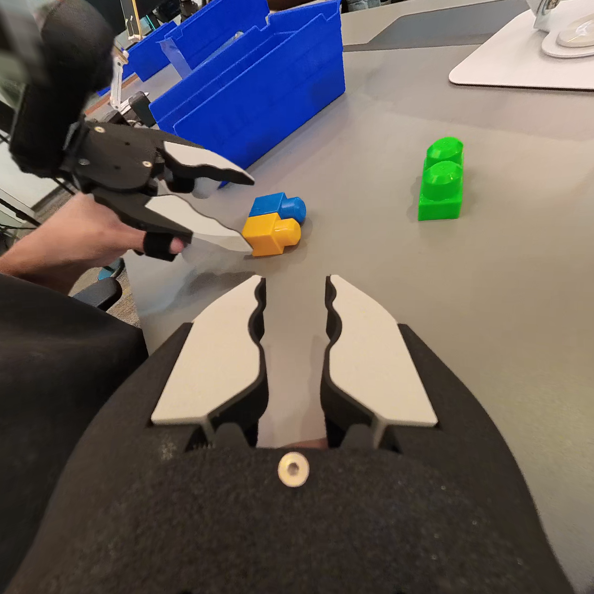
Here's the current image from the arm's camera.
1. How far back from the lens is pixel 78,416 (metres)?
Its depth is about 0.191 metres.
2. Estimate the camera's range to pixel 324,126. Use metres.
0.381 metres or so.
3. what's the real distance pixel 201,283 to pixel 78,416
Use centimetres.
It's about 16.1 centimetres.
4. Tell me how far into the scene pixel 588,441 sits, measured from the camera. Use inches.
Roughly 4.8 inches.
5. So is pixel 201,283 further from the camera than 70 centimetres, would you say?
No.
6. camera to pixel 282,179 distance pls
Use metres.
Looks like 0.349 metres.
